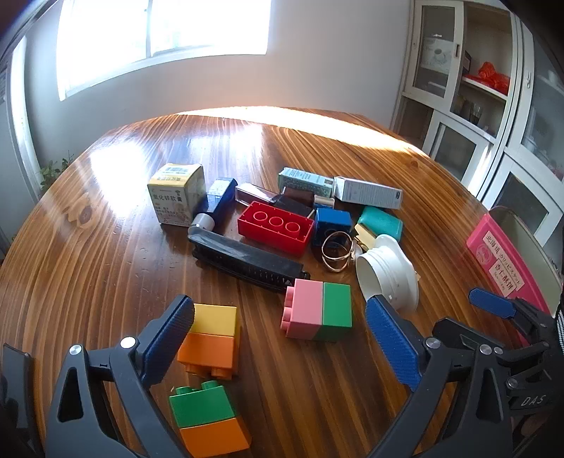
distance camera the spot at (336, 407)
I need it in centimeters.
10.3 centimeters
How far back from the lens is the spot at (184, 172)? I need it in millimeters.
189 millimeters
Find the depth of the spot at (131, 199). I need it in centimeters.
23.9 centimeters
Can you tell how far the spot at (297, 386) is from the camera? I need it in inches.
4.5 inches
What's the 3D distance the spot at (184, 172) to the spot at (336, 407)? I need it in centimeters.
23.1 centimeters
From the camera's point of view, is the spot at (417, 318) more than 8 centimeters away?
Yes
